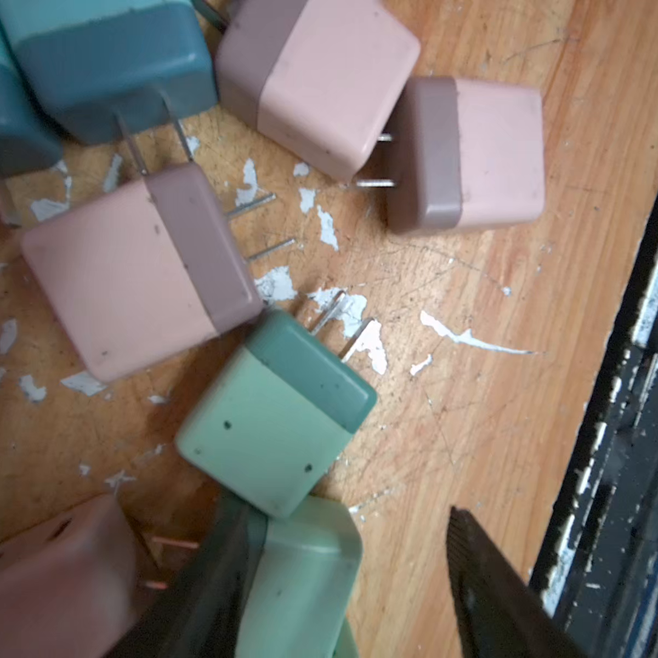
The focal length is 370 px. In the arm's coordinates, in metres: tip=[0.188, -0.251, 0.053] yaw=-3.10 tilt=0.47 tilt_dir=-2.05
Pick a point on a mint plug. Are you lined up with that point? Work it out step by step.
Mint plug: at (301, 576)
Where the gripper would land: (317, 462)
Error right in the image ≈ -0.010 m
Error up in the image ≈ -0.021 m
Image right, in the arm's axes = (cos(yaw), sin(yaw)) = (cos(-3.10), sin(-3.10)) = (-0.999, -0.042)
Image up, in the arm's axes = (-sin(yaw), cos(yaw)) = (0.042, -0.999)
Move = error right × image right + error up × image up = -0.010 × (-0.999, -0.042) + (-0.021) × (0.042, -0.999) = (0.009, 0.021) m
New position = tip + move = (0.188, -0.251) + (0.009, 0.021) = (0.197, -0.230) m
Distance to move = √(0.009² + 0.021²) = 0.023 m
Lined up (within 0.02 m)? 0.023 ≥ 0.02, so no
